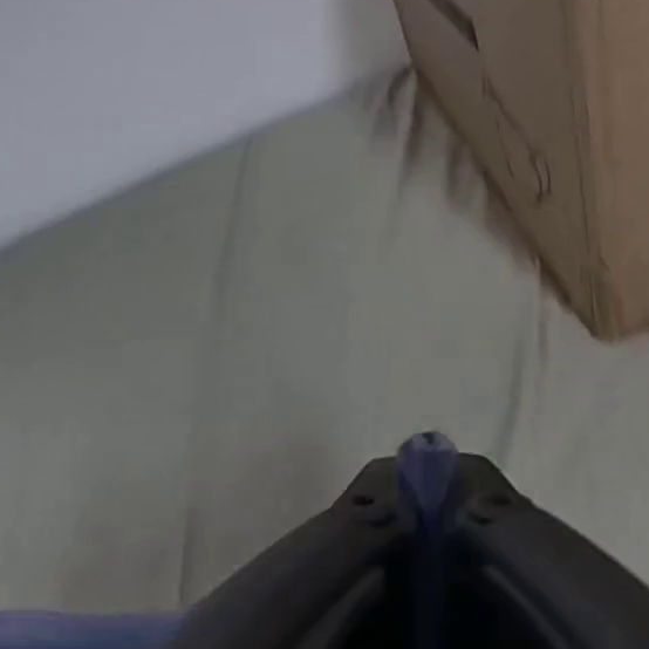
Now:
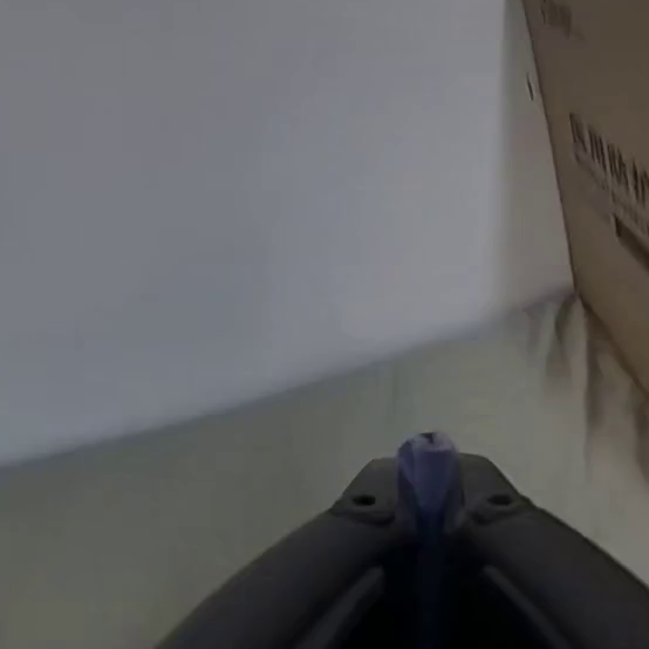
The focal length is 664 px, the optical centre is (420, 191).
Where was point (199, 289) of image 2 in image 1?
[71, 82]
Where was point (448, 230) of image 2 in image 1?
[285, 10]
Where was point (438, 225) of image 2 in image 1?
[276, 6]
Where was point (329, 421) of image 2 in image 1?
[189, 188]
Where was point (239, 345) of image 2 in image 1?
[111, 132]
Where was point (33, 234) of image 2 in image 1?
out of view
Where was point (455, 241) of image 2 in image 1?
[293, 22]
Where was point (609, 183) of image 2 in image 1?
out of view
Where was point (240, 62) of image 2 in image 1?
out of view
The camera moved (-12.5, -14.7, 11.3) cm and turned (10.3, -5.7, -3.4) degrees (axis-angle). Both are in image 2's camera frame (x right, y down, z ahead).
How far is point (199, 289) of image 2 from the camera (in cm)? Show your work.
Match in image 1: (71, 82)
Lens distortion: too large to triangulate
Depth by eye ≈ 81.0 cm
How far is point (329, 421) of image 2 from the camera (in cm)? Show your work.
Match in image 1: (189, 188)
Lens distortion: too large to triangulate
Depth by eye ≈ 80.7 cm
